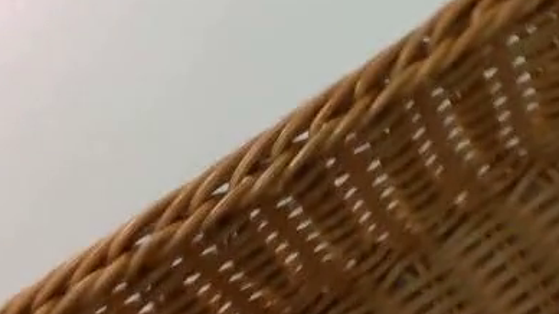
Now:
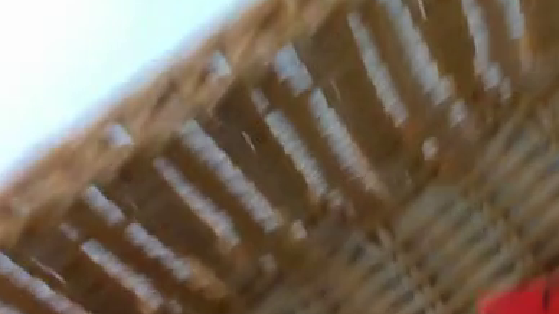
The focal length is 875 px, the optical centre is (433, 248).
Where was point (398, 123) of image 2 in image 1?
[435, 180]
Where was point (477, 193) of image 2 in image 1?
[498, 234]
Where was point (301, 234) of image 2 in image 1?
[352, 263]
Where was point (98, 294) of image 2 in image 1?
[195, 313]
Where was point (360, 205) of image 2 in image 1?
[402, 241]
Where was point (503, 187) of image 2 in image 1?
[520, 230]
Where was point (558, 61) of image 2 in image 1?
out of view
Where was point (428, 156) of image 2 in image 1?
[459, 204]
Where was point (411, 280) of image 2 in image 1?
[443, 304]
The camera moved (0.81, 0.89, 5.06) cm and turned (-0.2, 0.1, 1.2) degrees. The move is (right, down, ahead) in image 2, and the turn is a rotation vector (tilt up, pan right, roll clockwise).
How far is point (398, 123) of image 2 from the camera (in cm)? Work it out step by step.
In image 1: (435, 180)
Lens distortion: small
Corrected for the turn = (435, 180) rotated by (0.2, -0.1, -1.2) degrees = (432, 177)
Disparity in y = 177 − 123 = 54 px
Pixels from centre = 177 − 248 = -71 px
Depth = (focal length × move down − pixels from centre × move ahead) ÷ disparity = (875 × 0.89 − (-71) × 5.06) ÷ 54 = (778.75 − (-359.26)) ÷ 54 = 1138.01 ÷ 54 = 21.1 cm
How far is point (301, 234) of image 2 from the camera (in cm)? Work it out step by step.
In image 1: (352, 263)
Lens distortion: small
Corrected for the turn = (352, 263) rotated by (0.2, -0.1, -1.2) degrees = (351, 262)
Disparity in x = 351 − 301 = 50 px
Pixels from centre = 351 − 433 = -82 px
Depth = (focal length × move right − pixels from centre × move ahead) ÷ disparity = (875 × 0.81 − (-82) × 5.06) ÷ 50 = (708.75 − (-414.92)) ÷ 50 = 1123.67 ÷ 50 = 22.5 cm
